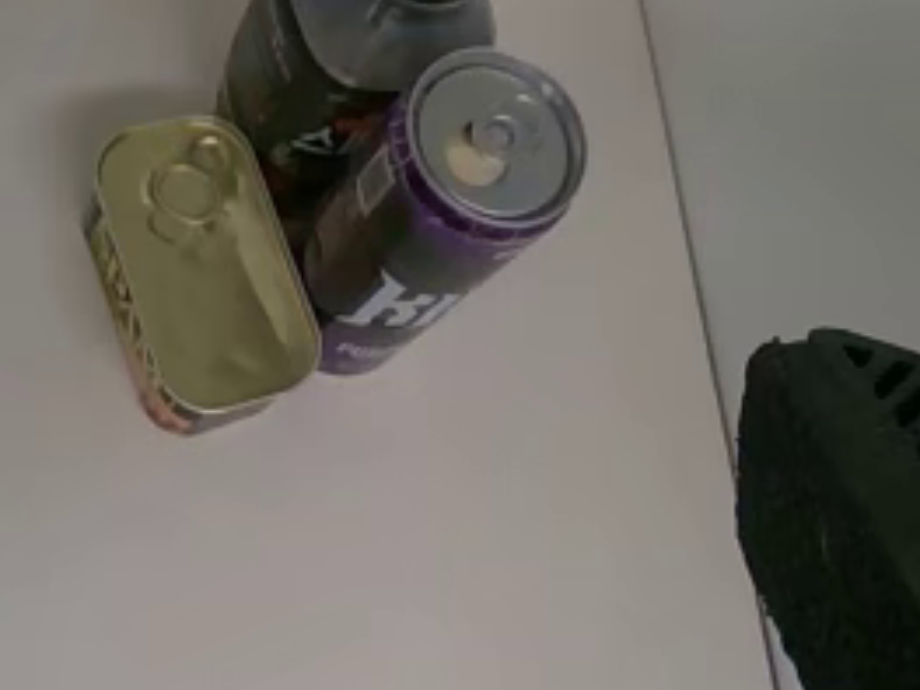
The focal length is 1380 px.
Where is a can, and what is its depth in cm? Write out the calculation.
Position in the image: (477, 162)
Endpoints: (370, 140), (483, 279)
Span in pixels = sqrt((483 - 370)^2 + (279 - 140)^2) = 179 px
True span ≈ 5.1 cm
Distance from the camera = focal length * true span / span in pixels = 1380 * 5.1 / 179 = 39.3 cm
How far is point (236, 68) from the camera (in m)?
0.472
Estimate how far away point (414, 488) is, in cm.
50.4
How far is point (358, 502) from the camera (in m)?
0.495
